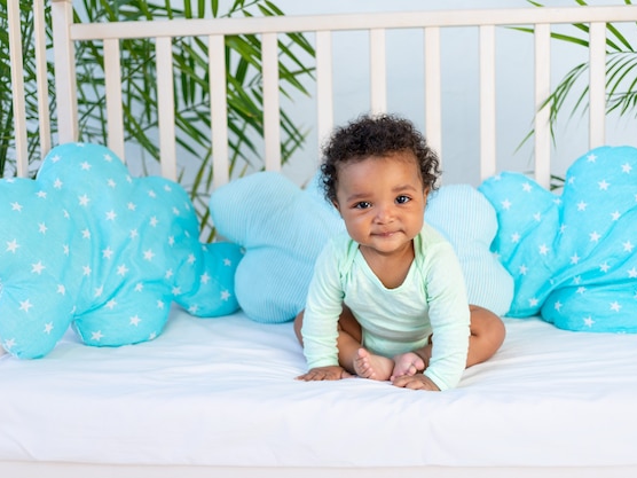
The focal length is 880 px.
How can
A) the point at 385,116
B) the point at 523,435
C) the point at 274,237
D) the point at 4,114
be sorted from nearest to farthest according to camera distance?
1. the point at 523,435
2. the point at 385,116
3. the point at 274,237
4. the point at 4,114

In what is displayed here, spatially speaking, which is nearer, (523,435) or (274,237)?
(523,435)

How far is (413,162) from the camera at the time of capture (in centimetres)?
124

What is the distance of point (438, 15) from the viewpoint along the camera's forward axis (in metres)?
1.76

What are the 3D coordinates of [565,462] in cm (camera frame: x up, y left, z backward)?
(-28, -31, -111)

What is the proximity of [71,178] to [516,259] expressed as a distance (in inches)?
32.4

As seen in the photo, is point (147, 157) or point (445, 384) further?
point (147, 157)

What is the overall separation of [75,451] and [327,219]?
681 millimetres

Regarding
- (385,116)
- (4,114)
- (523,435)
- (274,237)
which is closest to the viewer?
(523,435)

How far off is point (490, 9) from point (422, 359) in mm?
791

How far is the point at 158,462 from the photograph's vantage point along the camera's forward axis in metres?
1.15

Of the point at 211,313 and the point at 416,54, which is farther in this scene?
the point at 416,54

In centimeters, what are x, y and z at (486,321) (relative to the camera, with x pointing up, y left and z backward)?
(-13, -26, -137)

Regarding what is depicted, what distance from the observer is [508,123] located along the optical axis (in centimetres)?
234

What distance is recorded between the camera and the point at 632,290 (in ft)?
5.04

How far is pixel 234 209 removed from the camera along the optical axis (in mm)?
1693

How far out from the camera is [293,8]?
2.36 m

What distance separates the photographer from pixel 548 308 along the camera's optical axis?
160cm

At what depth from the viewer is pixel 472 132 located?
7.74 feet

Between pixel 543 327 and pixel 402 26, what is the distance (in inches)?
25.6

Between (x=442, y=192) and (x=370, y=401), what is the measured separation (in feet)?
2.11

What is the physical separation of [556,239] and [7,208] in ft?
3.16

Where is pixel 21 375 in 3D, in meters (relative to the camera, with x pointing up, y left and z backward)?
(-0.19, 0.42, -1.25)
